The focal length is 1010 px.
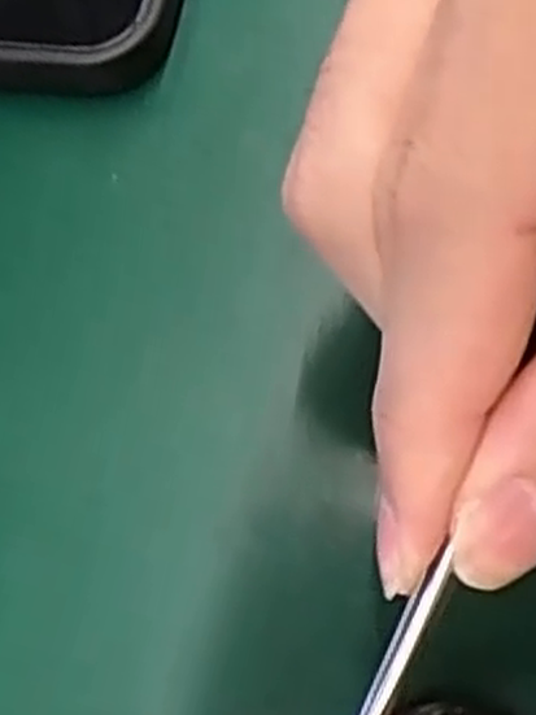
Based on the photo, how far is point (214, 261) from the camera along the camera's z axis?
0.176m

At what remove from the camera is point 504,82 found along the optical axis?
3.95 inches

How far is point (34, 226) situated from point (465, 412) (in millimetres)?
93

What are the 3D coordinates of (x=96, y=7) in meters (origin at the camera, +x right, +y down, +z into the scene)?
(-0.031, -0.063, 0.180)

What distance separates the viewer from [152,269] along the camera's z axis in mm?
176

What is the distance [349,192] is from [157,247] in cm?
6.6

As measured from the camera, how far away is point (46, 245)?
6.97 inches

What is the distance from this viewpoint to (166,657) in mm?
164

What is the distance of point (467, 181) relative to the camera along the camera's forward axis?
103 mm

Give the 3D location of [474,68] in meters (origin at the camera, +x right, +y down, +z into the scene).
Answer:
(0.021, -0.030, 0.101)

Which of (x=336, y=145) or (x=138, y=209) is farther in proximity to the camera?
(x=138, y=209)

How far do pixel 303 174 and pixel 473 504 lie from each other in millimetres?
44

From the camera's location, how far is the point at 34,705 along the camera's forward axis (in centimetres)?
16.1

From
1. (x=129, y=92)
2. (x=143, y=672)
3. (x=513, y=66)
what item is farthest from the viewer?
(x=129, y=92)

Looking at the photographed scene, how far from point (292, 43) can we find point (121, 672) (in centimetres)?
11.4

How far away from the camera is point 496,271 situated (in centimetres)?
10.6

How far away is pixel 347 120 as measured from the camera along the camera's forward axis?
0.118 meters

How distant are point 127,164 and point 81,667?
0.268 ft

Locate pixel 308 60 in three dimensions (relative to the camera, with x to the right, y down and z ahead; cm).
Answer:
(0.8, -5.7, 19.1)

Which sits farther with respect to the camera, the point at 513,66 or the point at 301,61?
the point at 301,61

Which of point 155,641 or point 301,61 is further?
point 301,61

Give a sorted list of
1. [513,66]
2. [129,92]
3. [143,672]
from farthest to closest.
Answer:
[129,92] → [143,672] → [513,66]

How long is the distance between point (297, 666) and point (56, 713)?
3.6 centimetres
